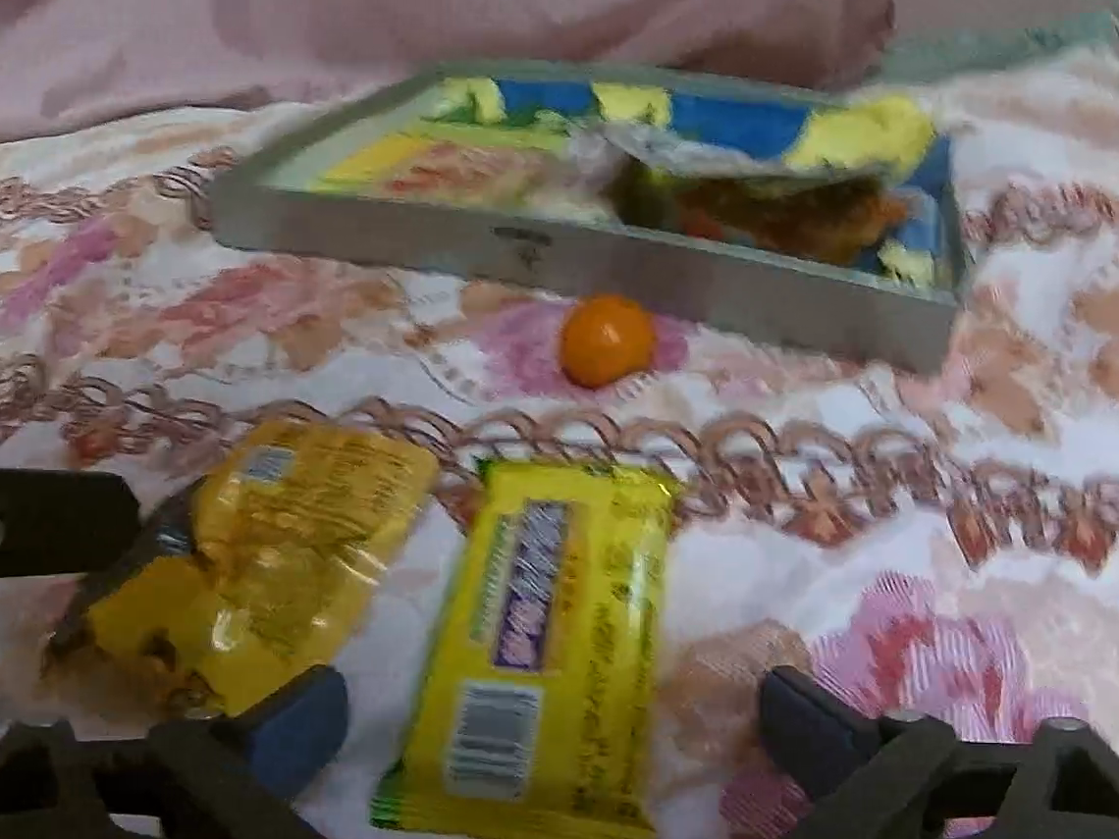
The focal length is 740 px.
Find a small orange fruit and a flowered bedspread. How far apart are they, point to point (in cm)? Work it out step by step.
Small orange fruit: pixel (608, 336), depth ≈ 23.5 cm
Flowered bedspread: pixel (1088, 517), depth ≈ 19.3 cm
Offset in the image plane ≈ 16.7 cm
Depth offset = 23.5 − 19.3 = 4.2 cm
Straight-line distance = √(offset in the image plane² + depth offset²) = √(16.7² + 4.2²) = 17.2 cm
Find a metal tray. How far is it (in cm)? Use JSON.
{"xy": [767, 295], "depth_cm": 24.8}
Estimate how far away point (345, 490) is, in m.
0.199
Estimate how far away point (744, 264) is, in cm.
24.4
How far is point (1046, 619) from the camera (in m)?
0.165
